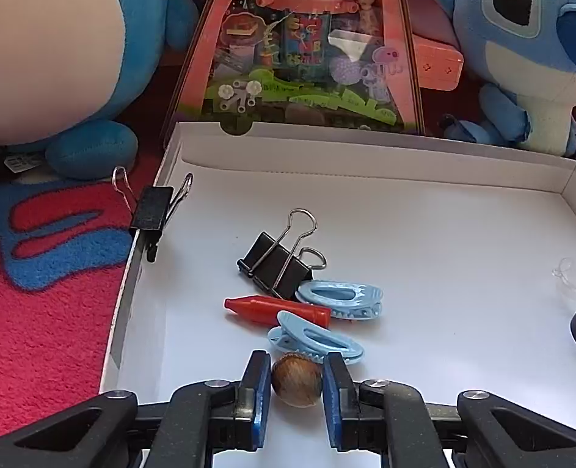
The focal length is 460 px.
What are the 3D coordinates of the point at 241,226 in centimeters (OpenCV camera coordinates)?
(-2.5, -0.4, 24.5)

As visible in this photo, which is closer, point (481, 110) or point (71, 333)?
point (71, 333)

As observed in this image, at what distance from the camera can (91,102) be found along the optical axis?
24.4cm

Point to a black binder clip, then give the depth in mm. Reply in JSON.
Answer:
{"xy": [277, 266], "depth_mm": 210}

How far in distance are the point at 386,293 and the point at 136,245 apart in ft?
0.393

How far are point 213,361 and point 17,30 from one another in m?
0.194

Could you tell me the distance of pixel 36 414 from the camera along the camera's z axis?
149 millimetres

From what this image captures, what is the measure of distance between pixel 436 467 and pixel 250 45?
265 mm

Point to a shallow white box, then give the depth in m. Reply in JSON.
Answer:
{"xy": [424, 161], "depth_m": 0.295}

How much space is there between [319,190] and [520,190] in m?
0.159

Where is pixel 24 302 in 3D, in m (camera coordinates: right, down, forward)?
(-0.125, 0.031, 0.188)

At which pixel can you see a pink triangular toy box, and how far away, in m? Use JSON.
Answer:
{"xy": [302, 21], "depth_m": 0.265}

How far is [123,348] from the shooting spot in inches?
6.05

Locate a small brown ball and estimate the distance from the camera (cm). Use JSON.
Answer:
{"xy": [295, 388], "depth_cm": 14.8}

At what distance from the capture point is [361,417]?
9.7 centimetres

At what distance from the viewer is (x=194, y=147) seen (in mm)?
280

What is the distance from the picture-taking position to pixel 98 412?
0.086 meters

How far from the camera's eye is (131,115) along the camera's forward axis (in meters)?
0.297

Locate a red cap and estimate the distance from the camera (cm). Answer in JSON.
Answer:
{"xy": [277, 310], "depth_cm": 18.9}

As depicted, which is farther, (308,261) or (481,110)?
(481,110)

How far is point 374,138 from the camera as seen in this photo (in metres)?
0.285
